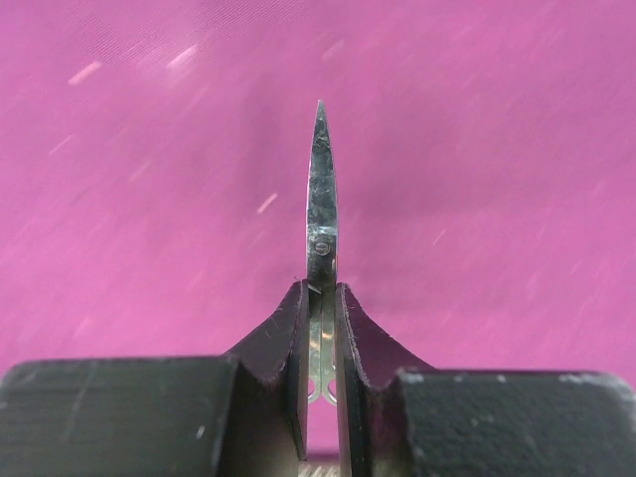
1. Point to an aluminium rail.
not in frame
2. Point to a steel instrument, then give the depth in centimetres.
[320, 199], 13.2 cm
